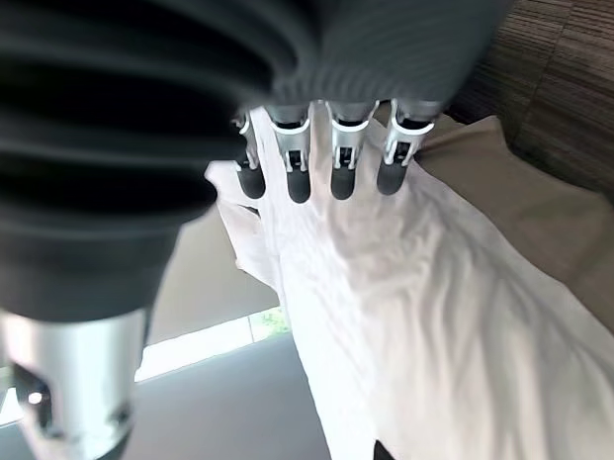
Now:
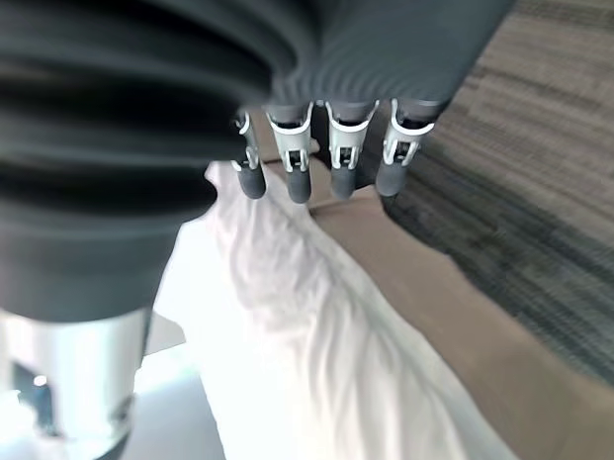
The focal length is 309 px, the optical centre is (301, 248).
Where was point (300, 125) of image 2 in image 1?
on the gripper
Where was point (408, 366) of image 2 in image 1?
[548, 320]
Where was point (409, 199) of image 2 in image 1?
[533, 136]
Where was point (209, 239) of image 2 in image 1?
hidden
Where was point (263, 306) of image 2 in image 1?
[365, 255]
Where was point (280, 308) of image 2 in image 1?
[385, 255]
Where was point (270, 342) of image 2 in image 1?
[376, 289]
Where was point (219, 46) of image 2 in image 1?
on the gripper
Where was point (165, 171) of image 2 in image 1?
on the gripper
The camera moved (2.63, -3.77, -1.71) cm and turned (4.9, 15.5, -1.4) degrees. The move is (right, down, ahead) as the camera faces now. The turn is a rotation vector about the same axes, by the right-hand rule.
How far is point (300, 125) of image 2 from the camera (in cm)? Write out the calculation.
Same point in image 1: it moves with the camera, so can't triangulate
Depth by eye ≈ 14.0 cm
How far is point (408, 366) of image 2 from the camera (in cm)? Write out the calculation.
Same point in image 1: (548, 320)
Lens distortion: small
With the camera's turn undone = (548, 320) rotated by (-4.9, -15.5, 1.4) degrees = (435, 340)
Shift in x = 435 - 408 = 27 px
Pixels from centre = 435 - 301 = 134 px
Depth = (focal length · move right - pixels from centre · move ahead) / shift = (309 · 2.63 - 134 · (-1.71)) / 27 = (812.67 - (-229.14)) / 27 = 1041.81 / 27 = 38.6 cm
